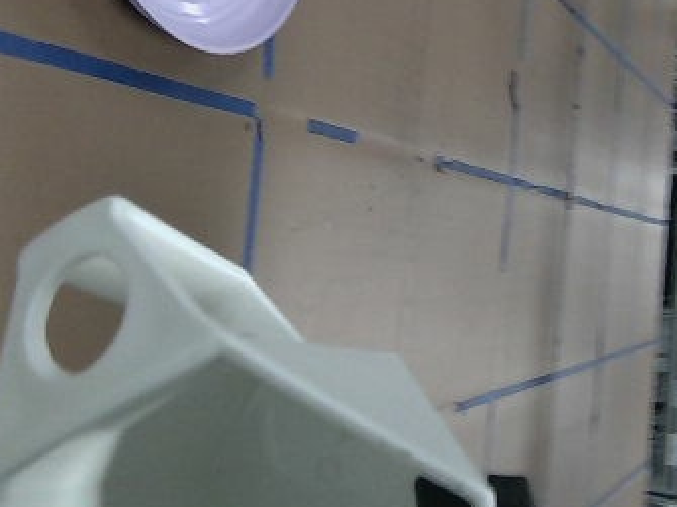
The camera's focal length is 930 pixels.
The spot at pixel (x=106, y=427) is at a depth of 14.6 cm.
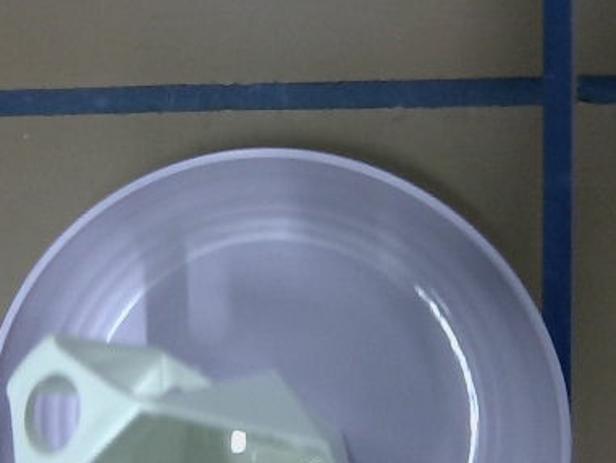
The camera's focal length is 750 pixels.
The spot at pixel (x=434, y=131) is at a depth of 27.1 cm.
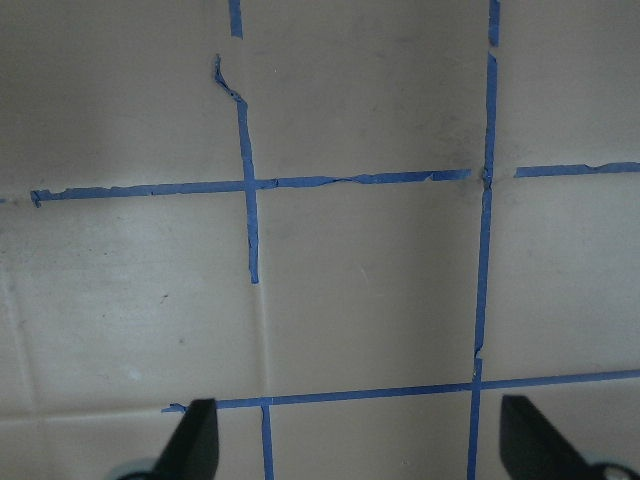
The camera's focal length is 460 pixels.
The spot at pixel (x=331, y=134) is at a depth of 44.2 cm.
